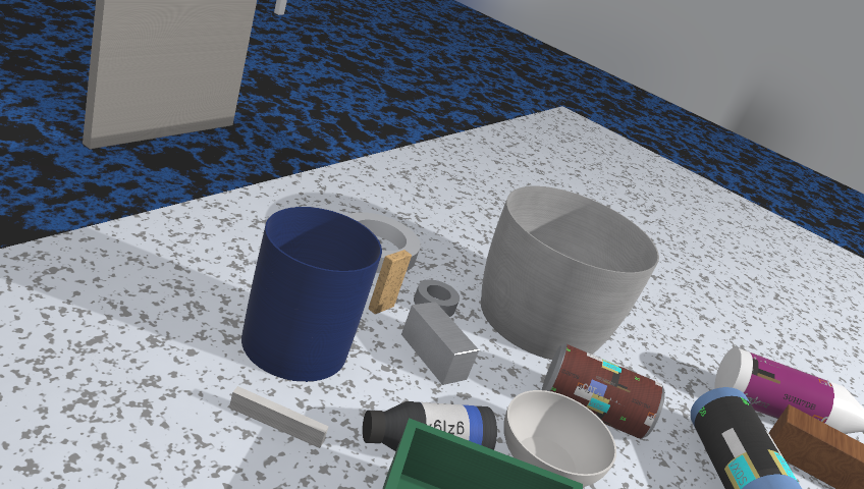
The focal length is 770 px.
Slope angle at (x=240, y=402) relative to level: 89°
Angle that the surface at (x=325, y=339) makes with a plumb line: 1°
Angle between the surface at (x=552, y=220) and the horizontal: 87°
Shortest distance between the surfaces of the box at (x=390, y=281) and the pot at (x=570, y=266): 10.8 centimeters
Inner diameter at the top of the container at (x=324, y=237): 11.3 centimeters
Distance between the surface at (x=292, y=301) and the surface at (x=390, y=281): 19.2 centimeters
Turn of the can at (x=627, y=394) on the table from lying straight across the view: 15°
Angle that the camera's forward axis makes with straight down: 62°
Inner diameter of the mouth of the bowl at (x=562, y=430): 11.1 centimeters
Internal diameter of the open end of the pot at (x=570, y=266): 19.4 centimeters
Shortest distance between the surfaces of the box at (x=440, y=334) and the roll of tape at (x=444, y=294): 3.6 centimeters
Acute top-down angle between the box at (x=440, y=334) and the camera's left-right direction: 56°
